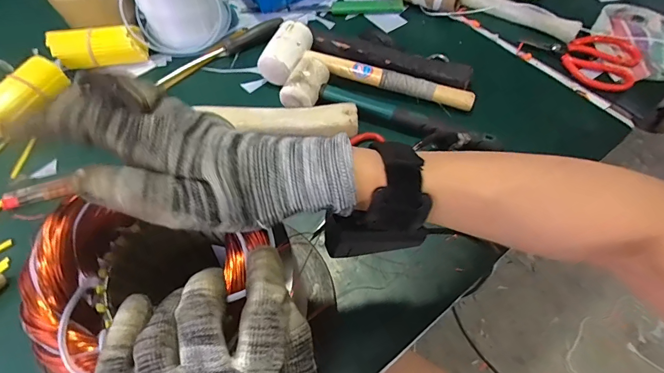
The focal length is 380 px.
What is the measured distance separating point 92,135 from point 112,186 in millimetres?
31

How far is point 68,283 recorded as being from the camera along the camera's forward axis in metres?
0.213

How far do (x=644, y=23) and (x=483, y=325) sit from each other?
790 mm

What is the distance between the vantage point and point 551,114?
473 mm

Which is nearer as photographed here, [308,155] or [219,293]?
[219,293]

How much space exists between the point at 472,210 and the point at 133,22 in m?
0.577

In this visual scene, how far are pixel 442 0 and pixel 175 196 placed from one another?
0.558m

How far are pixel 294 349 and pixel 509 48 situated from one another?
553mm

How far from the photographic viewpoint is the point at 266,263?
0.196m

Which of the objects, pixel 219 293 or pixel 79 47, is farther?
pixel 79 47

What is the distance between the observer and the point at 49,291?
20.4cm

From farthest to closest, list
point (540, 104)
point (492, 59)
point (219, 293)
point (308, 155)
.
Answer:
1. point (492, 59)
2. point (540, 104)
3. point (308, 155)
4. point (219, 293)

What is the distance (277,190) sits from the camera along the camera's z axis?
20.5 centimetres

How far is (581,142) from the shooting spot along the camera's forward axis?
1.512ft

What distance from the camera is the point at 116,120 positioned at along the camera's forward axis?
7.61 inches

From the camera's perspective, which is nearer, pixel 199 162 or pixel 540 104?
pixel 199 162

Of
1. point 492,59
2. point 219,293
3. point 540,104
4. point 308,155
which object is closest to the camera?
point 219,293

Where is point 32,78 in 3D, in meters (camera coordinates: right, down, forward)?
(-0.403, -0.145, 0.504)

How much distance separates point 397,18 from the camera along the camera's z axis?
621 millimetres

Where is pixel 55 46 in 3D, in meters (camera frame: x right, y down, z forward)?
(-0.392, -0.199, 0.532)

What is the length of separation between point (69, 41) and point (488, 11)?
2.097 feet

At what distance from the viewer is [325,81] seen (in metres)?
0.511

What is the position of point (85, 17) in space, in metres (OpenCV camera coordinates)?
(-0.357, -0.245, 0.544)
